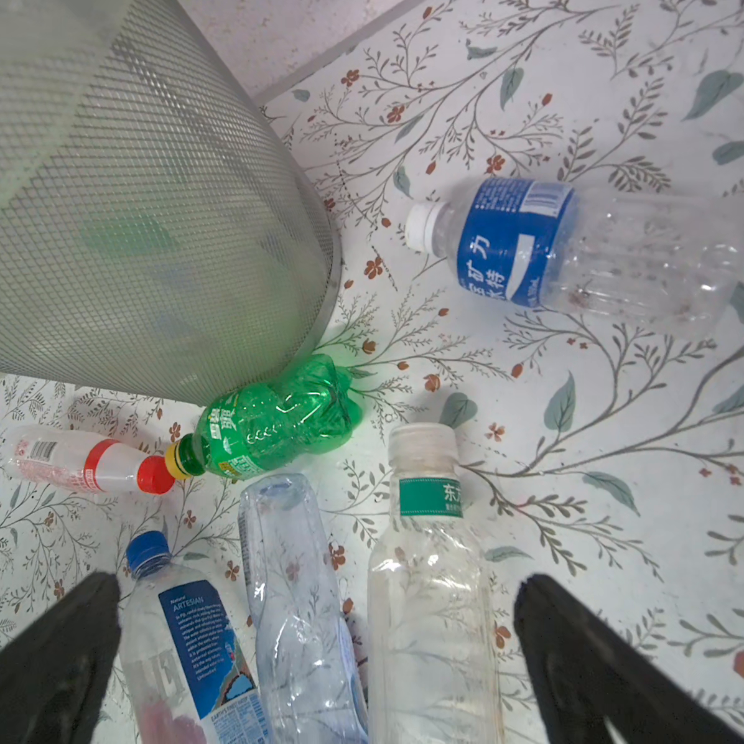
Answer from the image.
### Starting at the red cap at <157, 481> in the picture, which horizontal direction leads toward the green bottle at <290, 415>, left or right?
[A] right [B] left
A

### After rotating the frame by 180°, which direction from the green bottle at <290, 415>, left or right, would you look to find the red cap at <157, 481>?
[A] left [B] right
B

